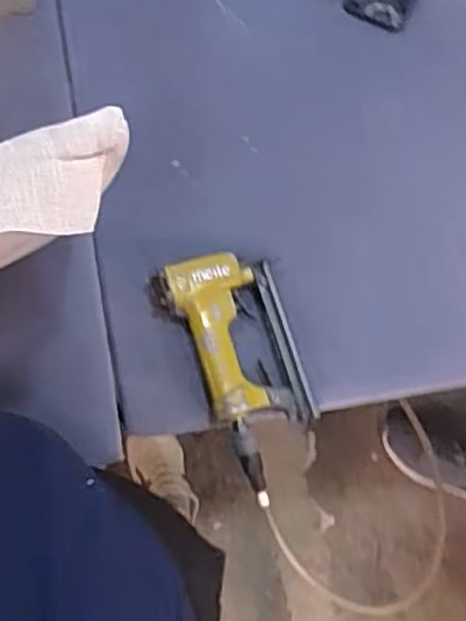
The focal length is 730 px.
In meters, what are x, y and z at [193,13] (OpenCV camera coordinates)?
(-0.055, -0.402, 0.953)

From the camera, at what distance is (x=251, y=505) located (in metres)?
1.607

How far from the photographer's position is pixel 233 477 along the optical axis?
1615 mm

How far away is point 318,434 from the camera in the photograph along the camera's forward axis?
1.633 metres

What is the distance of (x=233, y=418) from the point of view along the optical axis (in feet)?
2.597

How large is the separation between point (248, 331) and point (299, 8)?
1.481ft

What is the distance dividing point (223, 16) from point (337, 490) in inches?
40.97

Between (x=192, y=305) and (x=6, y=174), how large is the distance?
0.387 m

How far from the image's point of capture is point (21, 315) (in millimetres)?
773

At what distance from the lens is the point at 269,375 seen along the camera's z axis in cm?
82.0

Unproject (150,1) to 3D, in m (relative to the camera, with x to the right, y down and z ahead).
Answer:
(-0.113, -0.420, 0.952)

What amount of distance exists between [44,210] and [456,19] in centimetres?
75.5

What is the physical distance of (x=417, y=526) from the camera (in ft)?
5.265

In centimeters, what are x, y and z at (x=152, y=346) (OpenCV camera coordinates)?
(-9.5, 3.8, 84.0)

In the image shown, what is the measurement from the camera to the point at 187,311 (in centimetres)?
80.0

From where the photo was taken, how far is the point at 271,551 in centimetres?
159.4

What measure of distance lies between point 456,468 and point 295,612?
43.5cm
